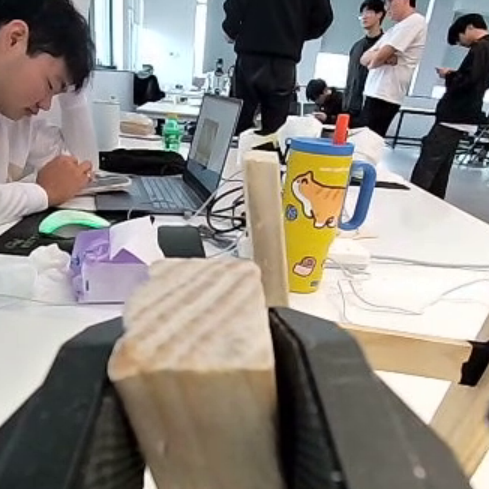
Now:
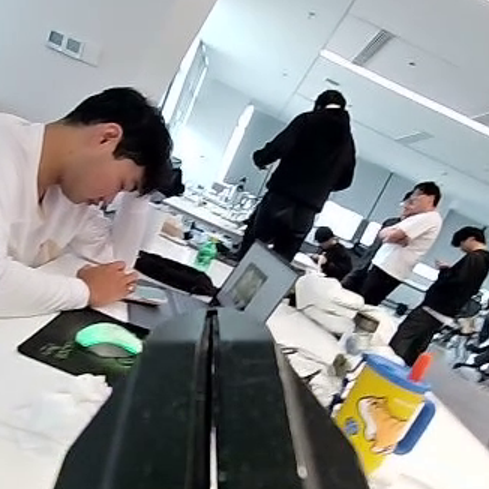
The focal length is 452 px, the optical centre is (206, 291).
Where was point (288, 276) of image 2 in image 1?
[235, 111]
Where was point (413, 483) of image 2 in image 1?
[391, 261]
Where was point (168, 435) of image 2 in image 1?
on the gripper
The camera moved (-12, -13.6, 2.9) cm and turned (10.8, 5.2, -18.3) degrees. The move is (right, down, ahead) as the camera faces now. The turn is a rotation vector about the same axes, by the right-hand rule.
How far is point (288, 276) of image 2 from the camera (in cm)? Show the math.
Same point in image 1: (235, 111)
Lens distortion: small
With the camera's turn undone = (235, 111) rotated by (-10.8, -5.2, 18.3) degrees = (233, 214)
Disparity in y = 214 − 276 = -62 px
Pixels from centre = 214 − 291 = -77 px
Depth = (focal length × move down − pixels from centre × move ahead) ÷ disparity = (452 × (-13.6) − (-77) × 2.9) ÷ (-62) = (-6147.2 − (-223.3)) ÷ (-62) = -5923.9 ÷ (-62) = 95.5 cm
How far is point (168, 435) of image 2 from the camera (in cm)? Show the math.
Same point in image 1: it moves with the camera, so can't triangulate
Estimated depth ≈ 6.0 cm
